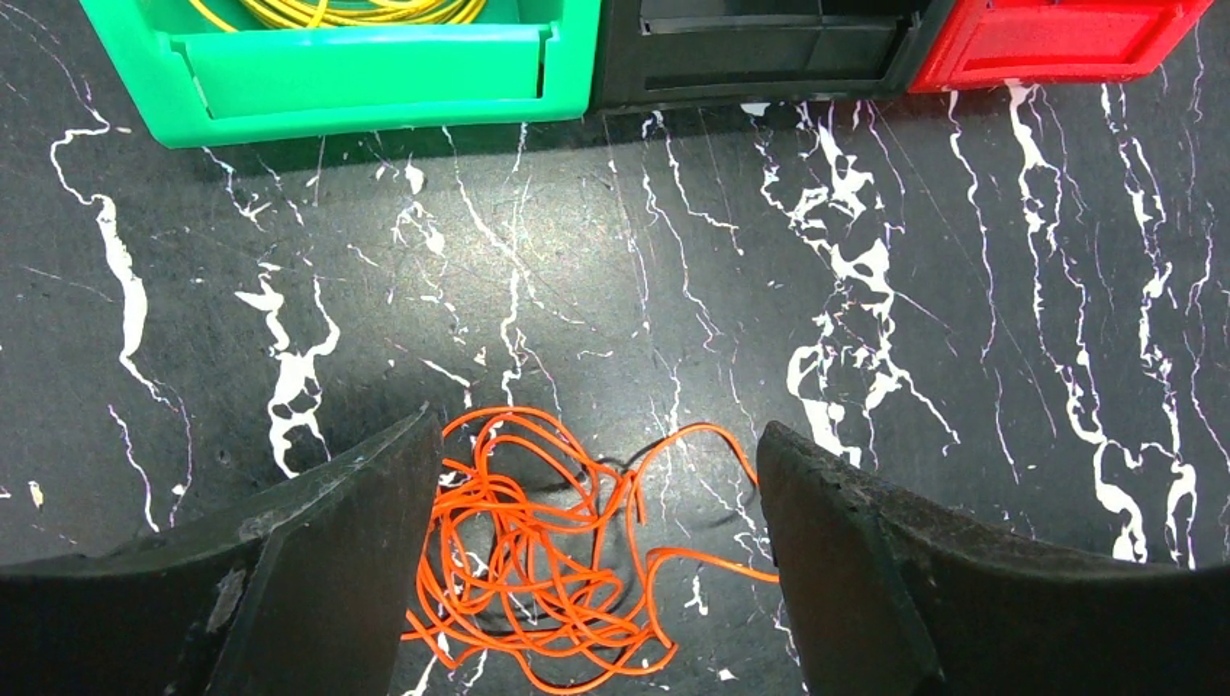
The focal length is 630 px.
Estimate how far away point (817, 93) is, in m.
0.22
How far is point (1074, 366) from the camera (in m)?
0.29
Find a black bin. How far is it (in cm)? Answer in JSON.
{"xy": [689, 51], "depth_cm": 19.1}
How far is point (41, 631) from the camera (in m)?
0.05
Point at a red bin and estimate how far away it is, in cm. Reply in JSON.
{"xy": [1010, 39], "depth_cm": 22.0}
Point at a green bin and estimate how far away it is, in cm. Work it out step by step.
Location: (258, 83)
Endpoints: (119, 73), (591, 73)
Apparent size = 591 − 119 = 472 px
Actual size ≈ 11.9 cm
Depth = focal length × actual size ÷ apparent size = 630 × 11.9 ÷ 472 = 15.9 cm
